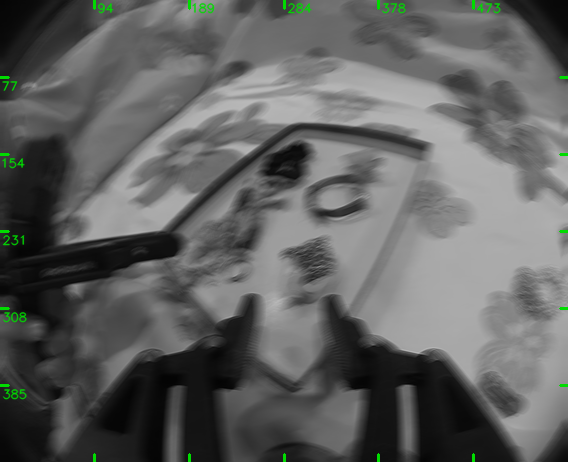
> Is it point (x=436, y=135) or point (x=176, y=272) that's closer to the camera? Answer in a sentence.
When point (x=436, y=135) and point (x=176, y=272) are compared by distance to the camera, the closer is point (x=176, y=272).
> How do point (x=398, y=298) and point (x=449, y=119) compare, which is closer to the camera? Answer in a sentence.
Of point (x=398, y=298) and point (x=449, y=119), nearest the camera position is point (x=398, y=298).
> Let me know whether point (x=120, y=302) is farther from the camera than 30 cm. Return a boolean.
false
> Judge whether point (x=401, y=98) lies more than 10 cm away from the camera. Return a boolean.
true
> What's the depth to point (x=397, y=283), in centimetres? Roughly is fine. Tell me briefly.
The depth of point (x=397, y=283) is 15 cm.
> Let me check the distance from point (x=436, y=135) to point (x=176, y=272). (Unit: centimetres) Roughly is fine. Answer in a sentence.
The real-world distance between point (x=436, y=135) and point (x=176, y=272) is approximately 38 cm.
